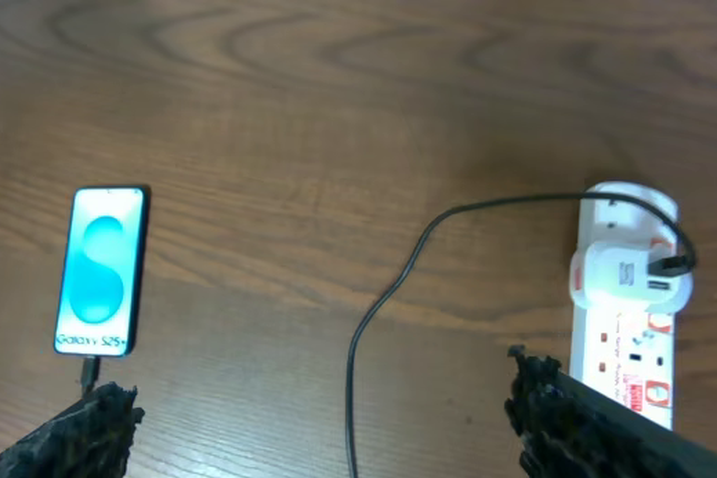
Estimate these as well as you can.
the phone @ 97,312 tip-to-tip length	15 cm
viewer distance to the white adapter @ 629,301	31 cm
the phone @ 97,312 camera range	41 cm
